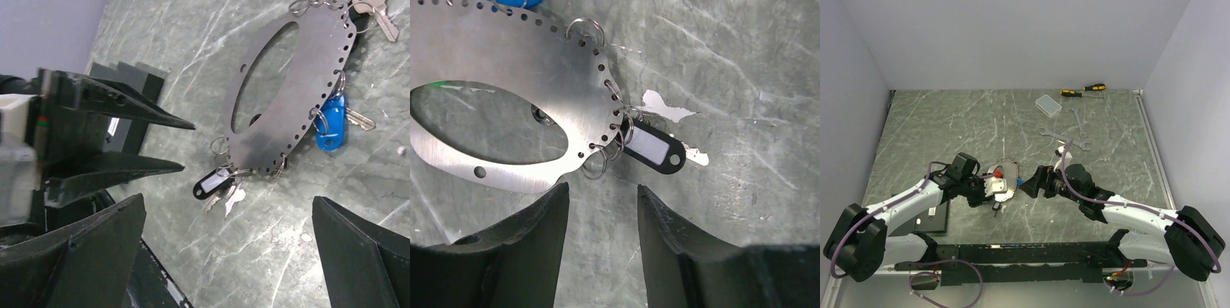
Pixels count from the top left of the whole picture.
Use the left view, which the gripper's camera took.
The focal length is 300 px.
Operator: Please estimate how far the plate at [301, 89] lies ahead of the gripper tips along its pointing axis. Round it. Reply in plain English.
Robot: Still 13 centimetres.
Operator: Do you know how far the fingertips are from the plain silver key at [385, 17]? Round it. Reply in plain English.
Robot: Around 18 centimetres to the plain silver key at [385, 17].
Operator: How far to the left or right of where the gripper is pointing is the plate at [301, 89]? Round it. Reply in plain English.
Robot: 6 centimetres to the right, roughly.
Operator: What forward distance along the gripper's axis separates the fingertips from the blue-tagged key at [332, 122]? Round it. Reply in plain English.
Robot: Still 9 centimetres.
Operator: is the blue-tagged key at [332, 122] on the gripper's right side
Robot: yes
